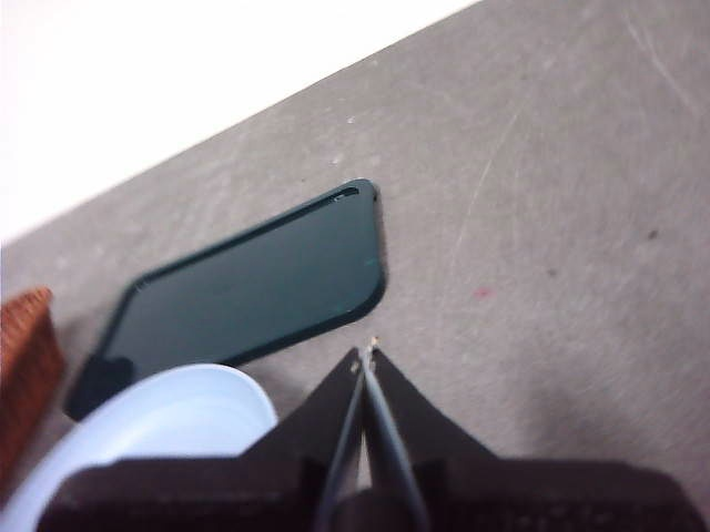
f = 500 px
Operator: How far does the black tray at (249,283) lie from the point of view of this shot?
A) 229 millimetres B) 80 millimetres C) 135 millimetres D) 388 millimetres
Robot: D
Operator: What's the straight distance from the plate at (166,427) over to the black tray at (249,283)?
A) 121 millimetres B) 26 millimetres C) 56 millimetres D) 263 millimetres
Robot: A
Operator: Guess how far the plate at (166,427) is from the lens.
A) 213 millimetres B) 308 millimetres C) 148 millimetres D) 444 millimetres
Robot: B
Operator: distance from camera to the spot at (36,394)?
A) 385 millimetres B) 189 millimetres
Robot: A
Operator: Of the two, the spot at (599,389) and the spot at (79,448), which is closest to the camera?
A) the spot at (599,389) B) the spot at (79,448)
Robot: A
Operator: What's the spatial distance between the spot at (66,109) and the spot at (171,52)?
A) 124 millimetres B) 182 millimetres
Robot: B
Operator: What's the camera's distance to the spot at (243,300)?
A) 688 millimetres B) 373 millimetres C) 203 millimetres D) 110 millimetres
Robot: B
